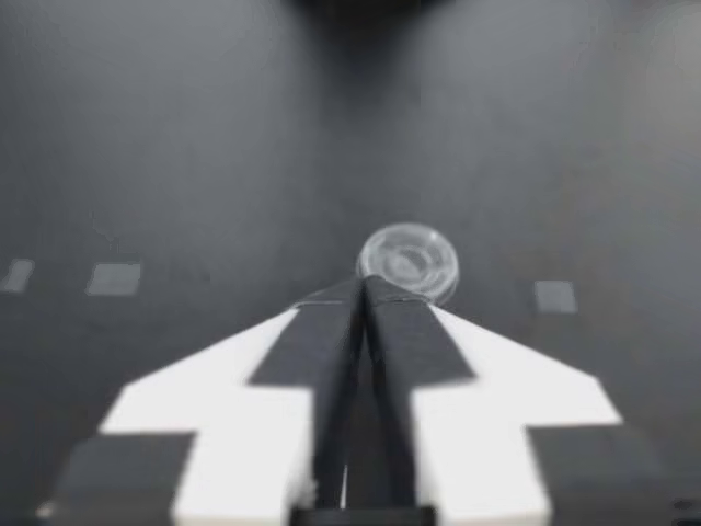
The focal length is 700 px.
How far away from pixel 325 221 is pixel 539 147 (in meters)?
0.140

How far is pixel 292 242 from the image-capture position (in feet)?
1.181

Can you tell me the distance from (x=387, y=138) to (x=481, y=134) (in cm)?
5.7

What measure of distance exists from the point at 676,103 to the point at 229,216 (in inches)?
11.52

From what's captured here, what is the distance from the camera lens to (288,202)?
37.7 centimetres

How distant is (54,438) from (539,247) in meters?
0.247

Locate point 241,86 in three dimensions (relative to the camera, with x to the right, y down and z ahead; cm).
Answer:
(-8.1, -10.8, 43.4)

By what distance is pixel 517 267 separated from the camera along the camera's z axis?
359 millimetres

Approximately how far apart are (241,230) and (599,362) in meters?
0.189

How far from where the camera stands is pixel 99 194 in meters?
0.372

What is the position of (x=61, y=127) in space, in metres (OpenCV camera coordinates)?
(-0.179, -0.076, 0.403)

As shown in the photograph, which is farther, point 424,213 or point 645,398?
point 424,213

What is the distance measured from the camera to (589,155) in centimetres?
41.4

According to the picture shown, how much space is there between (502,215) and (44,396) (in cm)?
24.1

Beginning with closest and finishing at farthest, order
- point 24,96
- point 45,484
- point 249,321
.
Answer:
1. point 45,484
2. point 249,321
3. point 24,96

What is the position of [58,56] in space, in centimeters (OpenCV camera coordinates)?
(-19.9, -12.9, 44.2)

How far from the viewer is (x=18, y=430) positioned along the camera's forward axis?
29.0 cm

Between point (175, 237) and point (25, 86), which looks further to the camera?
point (25, 86)

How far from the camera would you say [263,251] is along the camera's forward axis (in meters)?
0.355

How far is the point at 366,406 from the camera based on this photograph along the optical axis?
306mm

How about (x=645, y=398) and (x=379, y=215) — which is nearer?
(x=645, y=398)

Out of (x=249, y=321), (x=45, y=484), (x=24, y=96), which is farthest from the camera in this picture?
(x=24, y=96)

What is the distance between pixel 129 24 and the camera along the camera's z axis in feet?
1.531
